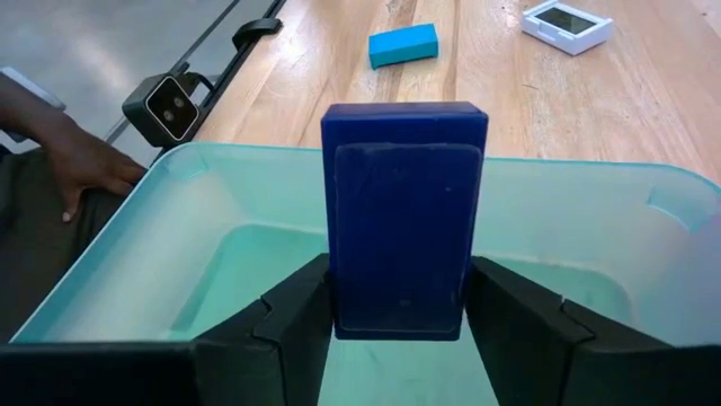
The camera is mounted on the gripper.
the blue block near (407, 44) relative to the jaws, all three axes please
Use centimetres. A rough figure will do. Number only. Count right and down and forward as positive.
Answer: (+3, -8, +25)
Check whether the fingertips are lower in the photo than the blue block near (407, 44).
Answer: yes
